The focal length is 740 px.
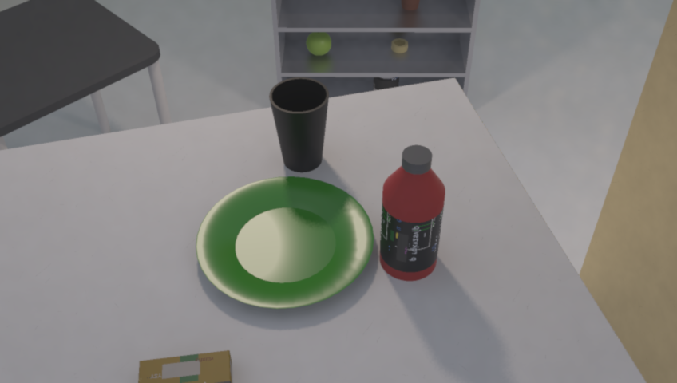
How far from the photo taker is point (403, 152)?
2.426ft

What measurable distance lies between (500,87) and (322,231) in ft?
5.208

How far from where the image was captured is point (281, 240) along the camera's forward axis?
34.02 inches

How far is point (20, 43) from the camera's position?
5.532 feet

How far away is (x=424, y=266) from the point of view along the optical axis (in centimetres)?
81.3

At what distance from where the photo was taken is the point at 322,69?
212.3cm

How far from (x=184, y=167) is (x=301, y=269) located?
238 mm

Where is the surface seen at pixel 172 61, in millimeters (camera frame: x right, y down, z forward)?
(-546, -427, 2437)

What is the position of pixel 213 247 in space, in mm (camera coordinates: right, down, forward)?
(-143, 64, 846)

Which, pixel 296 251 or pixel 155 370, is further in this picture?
pixel 296 251

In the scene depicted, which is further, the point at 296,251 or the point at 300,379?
the point at 296,251

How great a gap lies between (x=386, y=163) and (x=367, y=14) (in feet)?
3.863

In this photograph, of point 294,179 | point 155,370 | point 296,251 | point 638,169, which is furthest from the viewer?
point 638,169

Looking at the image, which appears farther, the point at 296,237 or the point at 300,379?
the point at 296,237

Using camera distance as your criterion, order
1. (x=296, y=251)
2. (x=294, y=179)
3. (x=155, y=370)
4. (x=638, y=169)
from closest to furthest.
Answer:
(x=155, y=370)
(x=296, y=251)
(x=294, y=179)
(x=638, y=169)

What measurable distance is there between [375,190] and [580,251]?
1068 mm

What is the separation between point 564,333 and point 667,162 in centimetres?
56.2

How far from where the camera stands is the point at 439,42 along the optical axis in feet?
7.272

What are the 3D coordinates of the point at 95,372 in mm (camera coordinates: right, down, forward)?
(-244, 182, 744)

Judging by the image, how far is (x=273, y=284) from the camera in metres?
0.815

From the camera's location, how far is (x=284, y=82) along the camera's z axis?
3.016ft

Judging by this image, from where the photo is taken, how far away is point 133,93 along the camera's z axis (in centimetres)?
231.3

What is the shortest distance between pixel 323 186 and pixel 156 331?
0.268 meters
